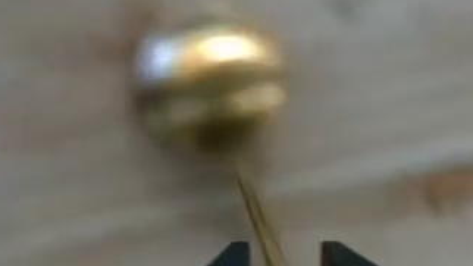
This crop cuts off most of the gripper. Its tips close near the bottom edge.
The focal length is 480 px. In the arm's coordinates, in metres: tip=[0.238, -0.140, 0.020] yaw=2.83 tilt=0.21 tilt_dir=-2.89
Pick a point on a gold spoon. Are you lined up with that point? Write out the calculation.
Gold spoon: at (210, 91)
Where the gripper would land: (263, 225)
Offset right in the picture ≈ -0.015 m
Offset up in the picture ≈ 0.038 m
Picture right, in the arm's axes = (cos(yaw), sin(yaw)) = (cos(2.83), sin(2.83)) = (-0.952, 0.307)
Picture up, in the arm's axes = (-sin(yaw), cos(yaw)) = (-0.307, -0.952)
Move = offset right × picture right + offset up × picture up = -0.015 × (-0.952, 0.307) + 0.038 × (-0.307, -0.952) = (0.003, -0.041) m
Target = tip + move = (0.238, -0.140) + (0.003, -0.041) = (0.241, -0.181) m
Distance to move = √(0.003² + (-0.041)²) = 0.041 m
Lined up (within 0.02 m)? 0.041 ≥ 0.02, so no
